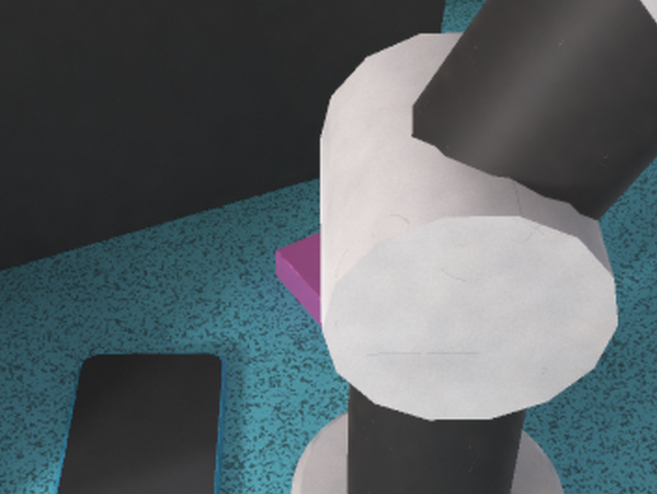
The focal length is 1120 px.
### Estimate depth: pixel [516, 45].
It's 11.9 inches away.

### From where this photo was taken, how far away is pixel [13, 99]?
Looks like 21.1 inches.

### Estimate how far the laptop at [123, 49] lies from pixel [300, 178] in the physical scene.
Roughly 6.2 inches in a straight line.

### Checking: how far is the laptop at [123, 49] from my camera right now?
The depth is 21.4 inches.

